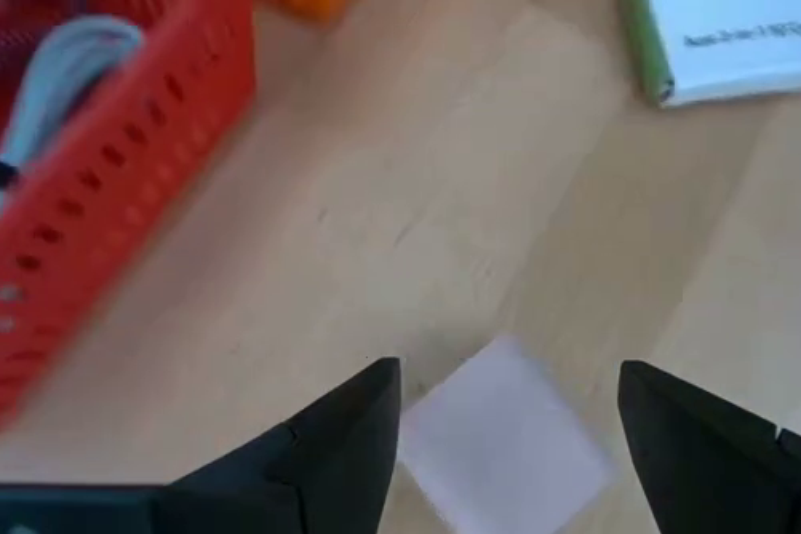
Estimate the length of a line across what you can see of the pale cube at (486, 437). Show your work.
Physical span ≈ 4.2 cm
Edge pixels: (444, 380), (557, 531)
Span in pixels = √((557 - 444)² + (531 - 380)²) = 189 px
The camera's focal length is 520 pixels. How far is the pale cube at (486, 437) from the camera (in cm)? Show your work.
Depth = focal length × physical span / span in pixels = 520 × 4.2 / 189 = 11.6 cm
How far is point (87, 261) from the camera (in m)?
0.124
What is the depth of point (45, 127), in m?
0.135
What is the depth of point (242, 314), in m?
0.144
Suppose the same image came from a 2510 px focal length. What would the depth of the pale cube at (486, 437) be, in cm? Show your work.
Depth = focal length × physical span / span in pixels = 2510 × 4.2 / 189 = 55.8 cm
